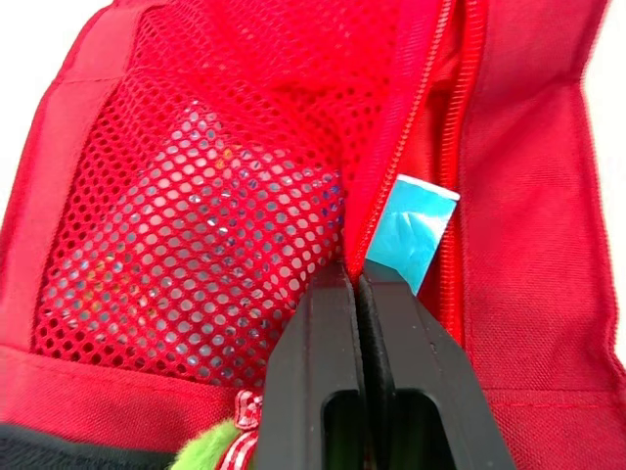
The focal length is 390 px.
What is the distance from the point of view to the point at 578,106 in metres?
0.106

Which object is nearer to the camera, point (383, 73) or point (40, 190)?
point (383, 73)

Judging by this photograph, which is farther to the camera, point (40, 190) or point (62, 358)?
point (40, 190)

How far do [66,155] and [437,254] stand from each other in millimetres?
118

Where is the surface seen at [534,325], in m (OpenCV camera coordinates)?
(0.052, 0.021, 0.091)

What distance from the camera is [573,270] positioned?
95mm

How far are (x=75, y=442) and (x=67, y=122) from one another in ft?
0.324

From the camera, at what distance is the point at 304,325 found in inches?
2.65

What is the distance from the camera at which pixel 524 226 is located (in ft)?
0.327

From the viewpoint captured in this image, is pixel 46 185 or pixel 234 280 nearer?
pixel 234 280

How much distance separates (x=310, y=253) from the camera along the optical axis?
94 mm

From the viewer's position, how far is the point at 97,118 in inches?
4.83

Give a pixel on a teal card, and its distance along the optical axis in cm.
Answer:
[410, 233], 9.5 cm

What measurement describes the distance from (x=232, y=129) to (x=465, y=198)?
65mm

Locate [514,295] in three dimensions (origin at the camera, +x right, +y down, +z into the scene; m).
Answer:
(0.049, 0.014, 0.094)

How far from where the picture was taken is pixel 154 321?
92 mm

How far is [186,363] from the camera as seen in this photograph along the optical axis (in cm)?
8.9

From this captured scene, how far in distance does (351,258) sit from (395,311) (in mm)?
22
